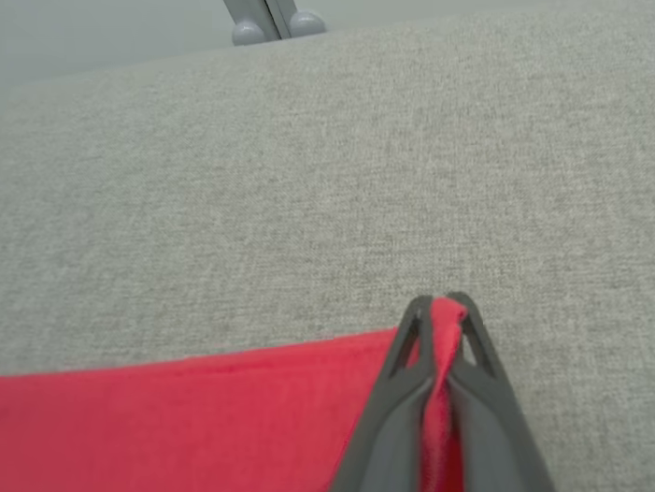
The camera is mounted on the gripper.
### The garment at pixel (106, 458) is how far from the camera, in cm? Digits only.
12.4

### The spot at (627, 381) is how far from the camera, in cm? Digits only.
10.0

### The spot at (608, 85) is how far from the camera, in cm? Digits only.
16.2

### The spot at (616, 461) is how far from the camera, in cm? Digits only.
9.1

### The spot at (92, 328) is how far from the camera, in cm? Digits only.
15.9

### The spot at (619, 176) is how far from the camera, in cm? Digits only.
13.5

